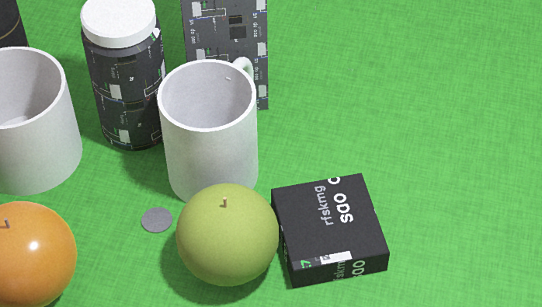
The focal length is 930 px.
Q: Distance of the box near (329, 230) from the lens?
A: 0.725 m
Q: If you stretched a string from the jar near (125, 65) straight to the coin near (157, 220), how long would it be?
A: 0.130 m
Q: I'm checking: point (393, 136) further than 2 m from the camera?
A: No
Q: Which of point (1, 290) or the mug near (210, 106) is the shorter distance from the camera?
A: Point (1, 290)
Q: From the camera, how far is the jar near (125, 65)?
A: 0.725 m
Q: If you measured straight from the mug near (210, 106) to the box near (329, 230) with a ruler, what would you get?
A: 0.150 m
